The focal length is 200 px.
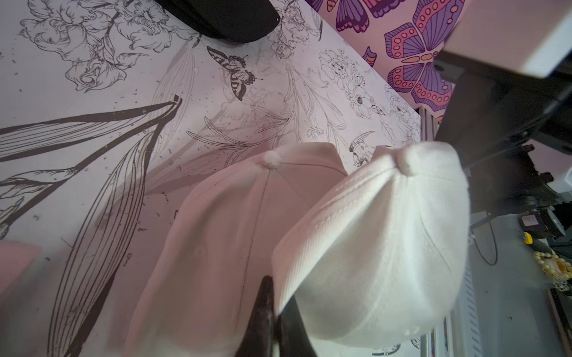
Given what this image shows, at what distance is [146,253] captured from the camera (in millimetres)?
170

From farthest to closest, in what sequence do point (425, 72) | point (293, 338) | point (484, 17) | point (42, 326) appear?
point (425, 72), point (42, 326), point (484, 17), point (293, 338)

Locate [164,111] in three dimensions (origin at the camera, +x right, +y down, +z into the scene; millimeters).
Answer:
(-126, -67, 225)

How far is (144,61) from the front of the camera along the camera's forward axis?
23.7 centimetres

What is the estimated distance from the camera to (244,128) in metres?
0.267

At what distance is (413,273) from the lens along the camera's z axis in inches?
3.52

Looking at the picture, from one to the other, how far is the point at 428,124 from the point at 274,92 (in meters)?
0.492

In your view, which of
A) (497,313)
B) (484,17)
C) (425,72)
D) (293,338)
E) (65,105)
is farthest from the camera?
(425,72)

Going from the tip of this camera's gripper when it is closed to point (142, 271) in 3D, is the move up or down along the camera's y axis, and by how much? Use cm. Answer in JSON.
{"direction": "down", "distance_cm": 2.4}

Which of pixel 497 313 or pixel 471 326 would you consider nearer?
pixel 471 326

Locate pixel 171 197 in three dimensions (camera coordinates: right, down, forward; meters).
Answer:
(-0.102, 0.021, 0.195)

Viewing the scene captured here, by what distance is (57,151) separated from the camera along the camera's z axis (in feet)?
0.552

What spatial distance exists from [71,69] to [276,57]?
27.5cm

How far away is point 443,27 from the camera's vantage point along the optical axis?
459 mm

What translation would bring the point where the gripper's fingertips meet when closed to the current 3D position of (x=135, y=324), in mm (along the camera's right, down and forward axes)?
(-102, 51, 50)

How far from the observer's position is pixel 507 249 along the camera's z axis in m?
0.482

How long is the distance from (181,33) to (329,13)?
43.6 cm

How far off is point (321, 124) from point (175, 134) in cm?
22.8

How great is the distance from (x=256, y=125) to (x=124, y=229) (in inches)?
7.18

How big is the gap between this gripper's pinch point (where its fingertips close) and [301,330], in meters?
0.033

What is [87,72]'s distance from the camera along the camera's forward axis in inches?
7.99

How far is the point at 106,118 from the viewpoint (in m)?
0.195

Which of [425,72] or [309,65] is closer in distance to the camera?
[309,65]

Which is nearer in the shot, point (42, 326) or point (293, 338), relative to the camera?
point (293, 338)

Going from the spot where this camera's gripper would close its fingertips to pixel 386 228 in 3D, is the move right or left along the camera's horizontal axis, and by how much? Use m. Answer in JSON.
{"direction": "right", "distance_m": 0.047}

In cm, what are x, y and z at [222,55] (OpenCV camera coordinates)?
(-8.0, -16.6, 29.8)

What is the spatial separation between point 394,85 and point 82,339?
740 millimetres
